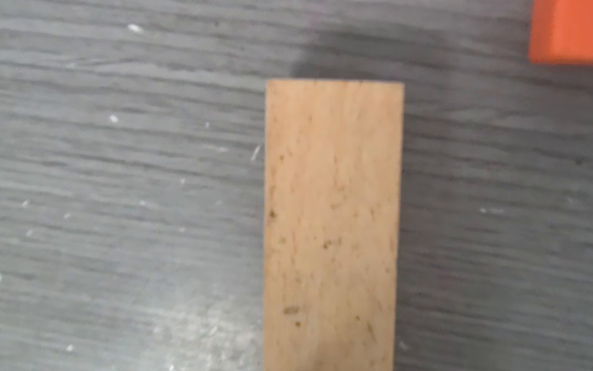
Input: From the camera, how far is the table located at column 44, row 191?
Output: 12 cm.
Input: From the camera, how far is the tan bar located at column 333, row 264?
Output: 8 cm.
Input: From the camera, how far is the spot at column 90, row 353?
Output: 12 cm.
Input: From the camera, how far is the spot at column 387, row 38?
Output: 10 cm.
